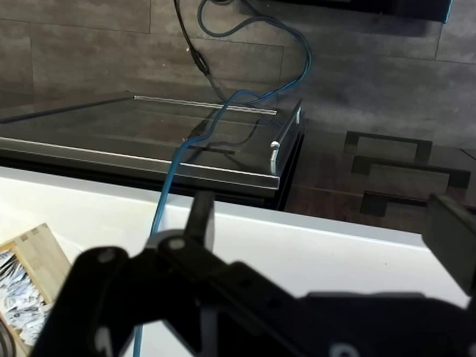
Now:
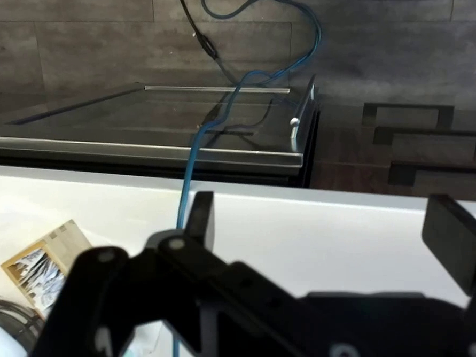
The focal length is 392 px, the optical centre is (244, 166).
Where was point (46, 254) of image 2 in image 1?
[14, 255]
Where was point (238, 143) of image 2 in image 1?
[219, 160]
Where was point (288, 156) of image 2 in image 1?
[266, 178]
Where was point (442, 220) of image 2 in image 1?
on the gripper
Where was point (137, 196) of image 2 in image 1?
[113, 205]
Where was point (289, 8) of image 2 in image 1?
[283, 32]
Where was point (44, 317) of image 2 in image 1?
[6, 320]
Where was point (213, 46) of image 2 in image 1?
[205, 62]
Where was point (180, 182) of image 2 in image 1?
[158, 195]
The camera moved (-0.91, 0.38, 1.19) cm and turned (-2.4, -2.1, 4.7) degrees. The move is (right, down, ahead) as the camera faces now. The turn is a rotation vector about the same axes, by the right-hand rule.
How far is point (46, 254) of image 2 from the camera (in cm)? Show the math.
In image 1: (14, 255)
Lens distortion: small
With the camera's turn undone = (14, 255) rotated by (2.4, 2.1, -4.7) degrees = (42, 254)
Disparity in x = 42 − 46 = -4 px, too small to triangulate
Estimated depth ≈ 50.0 cm
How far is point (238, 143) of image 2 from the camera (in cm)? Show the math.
In image 1: (219, 160)
Lens distortion: small
With the camera's turn undone = (219, 160) rotated by (2.4, 2.1, -4.7) degrees = (232, 145)
Disparity in x = 232 − 238 = -6 px, too small to triangulate
Estimated depth ≈ 56.0 cm
